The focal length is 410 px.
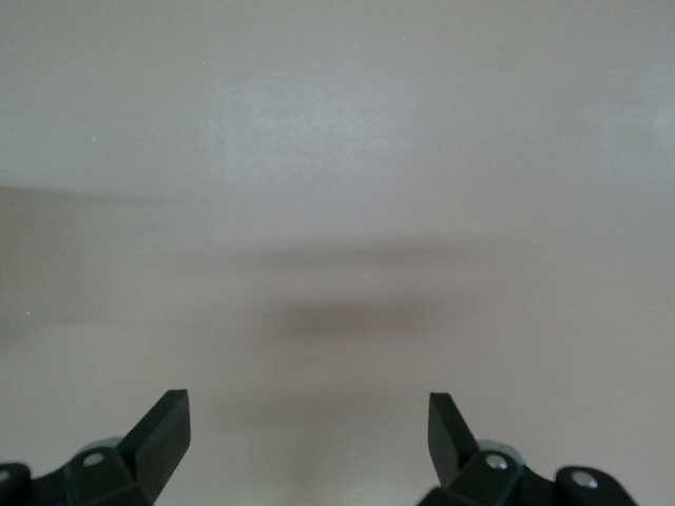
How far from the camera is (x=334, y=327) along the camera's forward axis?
1.800 ft

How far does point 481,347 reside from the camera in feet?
1.834

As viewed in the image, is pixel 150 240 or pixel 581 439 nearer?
pixel 150 240

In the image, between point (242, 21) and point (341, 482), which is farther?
point (341, 482)

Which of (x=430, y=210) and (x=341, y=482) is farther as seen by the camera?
(x=341, y=482)

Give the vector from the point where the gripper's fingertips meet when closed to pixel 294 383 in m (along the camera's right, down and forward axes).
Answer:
(-0.052, 0.117, 0.397)

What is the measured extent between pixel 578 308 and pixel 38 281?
72.0 cm

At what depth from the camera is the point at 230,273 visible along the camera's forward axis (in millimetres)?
532

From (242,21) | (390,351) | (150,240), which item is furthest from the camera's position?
(390,351)

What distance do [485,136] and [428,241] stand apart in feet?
0.491

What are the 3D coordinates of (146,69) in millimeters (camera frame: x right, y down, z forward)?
(-233, -223, 486)

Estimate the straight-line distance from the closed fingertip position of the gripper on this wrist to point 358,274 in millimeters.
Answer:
376

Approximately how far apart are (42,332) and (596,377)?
763mm

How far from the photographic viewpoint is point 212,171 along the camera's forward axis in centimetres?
50.9

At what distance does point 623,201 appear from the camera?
53.0 cm

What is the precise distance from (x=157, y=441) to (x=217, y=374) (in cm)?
45.9

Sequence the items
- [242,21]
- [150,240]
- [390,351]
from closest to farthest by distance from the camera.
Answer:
[242,21] → [150,240] → [390,351]

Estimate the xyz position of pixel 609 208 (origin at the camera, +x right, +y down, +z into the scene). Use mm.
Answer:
(353, -61, 530)

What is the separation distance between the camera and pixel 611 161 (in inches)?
20.47

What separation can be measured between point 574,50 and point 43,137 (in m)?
0.660

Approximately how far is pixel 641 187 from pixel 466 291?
264 mm

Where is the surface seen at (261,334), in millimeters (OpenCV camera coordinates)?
(-106, 107, 547)

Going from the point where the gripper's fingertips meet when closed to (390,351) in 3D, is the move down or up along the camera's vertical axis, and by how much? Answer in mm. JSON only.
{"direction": "down", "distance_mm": 73}

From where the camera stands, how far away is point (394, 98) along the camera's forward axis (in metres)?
0.500

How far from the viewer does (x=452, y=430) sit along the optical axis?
12.0cm

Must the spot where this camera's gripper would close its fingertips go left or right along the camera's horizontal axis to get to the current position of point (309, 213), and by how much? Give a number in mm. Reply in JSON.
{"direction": "left", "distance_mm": 28}

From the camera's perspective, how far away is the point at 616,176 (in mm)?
524
